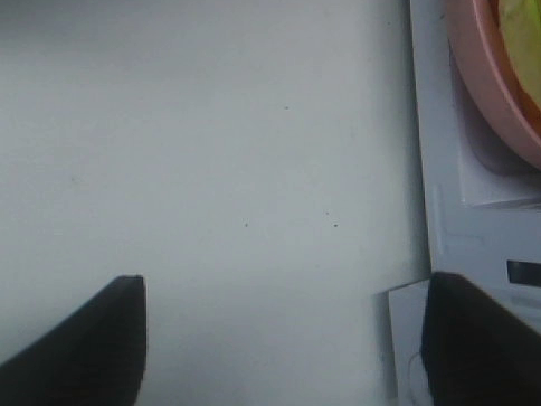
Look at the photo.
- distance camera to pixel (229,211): 12 inches
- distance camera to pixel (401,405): 13 inches
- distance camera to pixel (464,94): 12 inches
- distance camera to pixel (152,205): 11 inches
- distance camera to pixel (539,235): 9 inches
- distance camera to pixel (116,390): 4 inches
